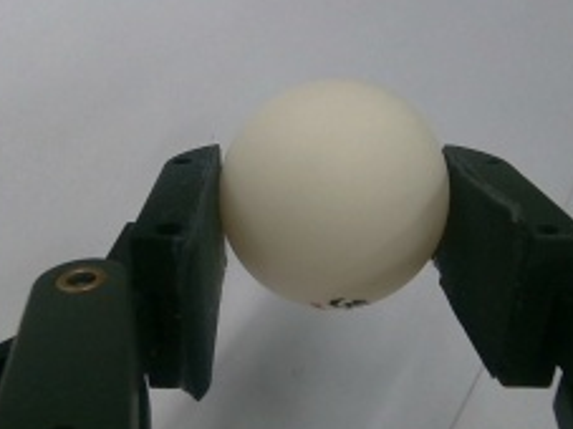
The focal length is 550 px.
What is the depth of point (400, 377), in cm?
14.7
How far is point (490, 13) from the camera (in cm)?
23.7
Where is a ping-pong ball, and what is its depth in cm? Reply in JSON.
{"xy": [334, 170], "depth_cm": 7.9}
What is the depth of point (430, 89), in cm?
20.5
